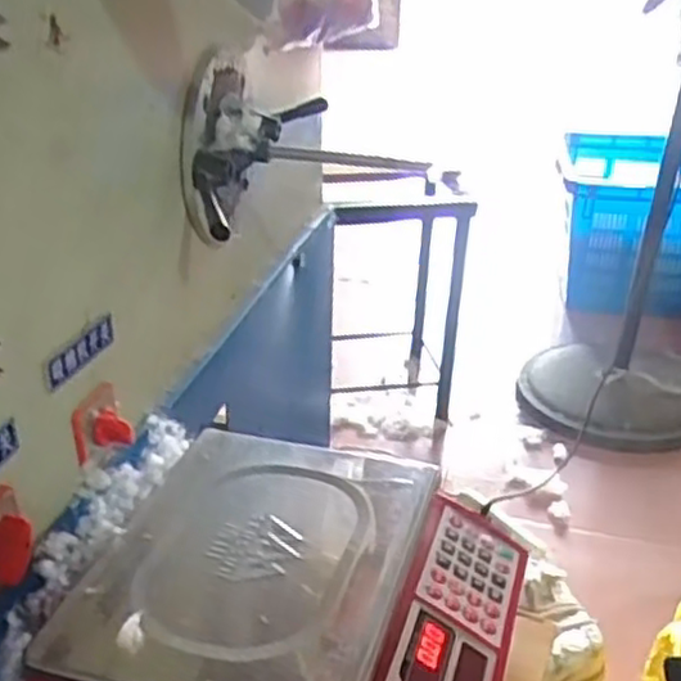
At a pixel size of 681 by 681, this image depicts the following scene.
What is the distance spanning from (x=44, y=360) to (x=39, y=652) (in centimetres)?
20.8

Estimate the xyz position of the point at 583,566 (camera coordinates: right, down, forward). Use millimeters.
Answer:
(399, 369, 1405)

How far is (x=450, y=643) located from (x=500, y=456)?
1.12 metres

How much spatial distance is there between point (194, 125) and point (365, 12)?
1.207 ft

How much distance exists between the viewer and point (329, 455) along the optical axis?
0.75 metres

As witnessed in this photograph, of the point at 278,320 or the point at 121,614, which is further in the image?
the point at 278,320

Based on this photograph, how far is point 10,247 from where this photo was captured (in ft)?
1.96

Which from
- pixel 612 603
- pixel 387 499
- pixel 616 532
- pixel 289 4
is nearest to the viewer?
pixel 387 499

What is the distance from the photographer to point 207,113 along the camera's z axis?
840 mm

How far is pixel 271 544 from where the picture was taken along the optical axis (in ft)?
2.19

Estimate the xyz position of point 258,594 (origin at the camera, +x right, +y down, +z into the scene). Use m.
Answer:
(-0.058, 0.181, 0.613)

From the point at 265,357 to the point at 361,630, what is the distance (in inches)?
45.14

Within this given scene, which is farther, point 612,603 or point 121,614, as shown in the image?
point 612,603

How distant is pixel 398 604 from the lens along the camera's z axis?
2.026 ft

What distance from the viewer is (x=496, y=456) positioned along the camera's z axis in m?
1.74

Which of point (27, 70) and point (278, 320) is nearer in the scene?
point (27, 70)

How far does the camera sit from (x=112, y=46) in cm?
68.4

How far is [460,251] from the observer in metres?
1.69

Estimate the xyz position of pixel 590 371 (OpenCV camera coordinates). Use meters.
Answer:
(0.545, 0.069, 1.896)

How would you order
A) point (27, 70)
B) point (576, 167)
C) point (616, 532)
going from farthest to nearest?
point (576, 167), point (616, 532), point (27, 70)

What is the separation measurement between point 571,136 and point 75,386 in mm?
2210

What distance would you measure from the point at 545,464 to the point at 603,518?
180 mm

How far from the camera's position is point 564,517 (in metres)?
1.55
